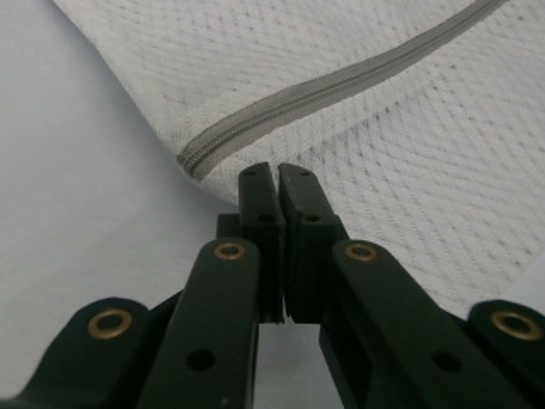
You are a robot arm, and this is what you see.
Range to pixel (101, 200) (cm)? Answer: Looks like 12.7 centimeters.
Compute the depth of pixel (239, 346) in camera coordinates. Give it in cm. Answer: Depth: 5.3 centimeters.
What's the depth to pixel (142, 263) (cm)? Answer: Its depth is about 12.0 centimeters.
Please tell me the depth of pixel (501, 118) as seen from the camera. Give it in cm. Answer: 17.3 centimeters from the camera.
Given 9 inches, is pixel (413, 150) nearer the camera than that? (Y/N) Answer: Y
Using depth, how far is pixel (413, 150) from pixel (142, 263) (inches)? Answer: Just about 4.5 inches.
